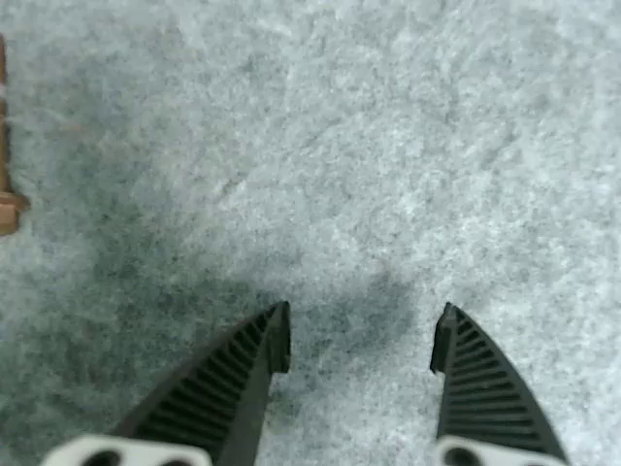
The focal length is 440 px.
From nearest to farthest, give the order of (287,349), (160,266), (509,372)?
(509,372) → (287,349) → (160,266)

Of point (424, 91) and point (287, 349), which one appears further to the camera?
point (424, 91)

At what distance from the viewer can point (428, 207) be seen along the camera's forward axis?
0.140 metres

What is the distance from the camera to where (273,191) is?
14.2cm

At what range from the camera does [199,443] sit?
0.258ft

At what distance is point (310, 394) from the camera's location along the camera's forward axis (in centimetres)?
13.3

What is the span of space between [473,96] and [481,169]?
2.5 centimetres

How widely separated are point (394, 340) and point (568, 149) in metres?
0.083

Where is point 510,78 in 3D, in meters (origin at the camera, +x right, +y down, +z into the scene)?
(0.063, -0.052, 0.146)

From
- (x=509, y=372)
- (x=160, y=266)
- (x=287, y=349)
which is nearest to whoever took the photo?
(x=509, y=372)

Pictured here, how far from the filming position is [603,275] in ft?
0.446

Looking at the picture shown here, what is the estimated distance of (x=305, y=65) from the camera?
0.489 ft

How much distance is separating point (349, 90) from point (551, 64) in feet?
0.222

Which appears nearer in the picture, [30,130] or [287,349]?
[287,349]

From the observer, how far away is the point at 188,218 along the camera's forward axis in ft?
0.466

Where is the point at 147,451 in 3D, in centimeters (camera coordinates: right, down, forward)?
(-2.7, 3.4, 6.9)

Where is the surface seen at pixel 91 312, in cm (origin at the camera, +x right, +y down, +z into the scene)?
(-7.3, 2.5, 13.8)

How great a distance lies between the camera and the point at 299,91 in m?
0.148

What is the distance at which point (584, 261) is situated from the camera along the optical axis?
13.7 cm

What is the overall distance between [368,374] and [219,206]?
0.070 metres

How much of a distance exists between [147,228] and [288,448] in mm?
81

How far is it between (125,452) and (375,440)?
82 mm

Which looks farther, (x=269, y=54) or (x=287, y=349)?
(x=269, y=54)
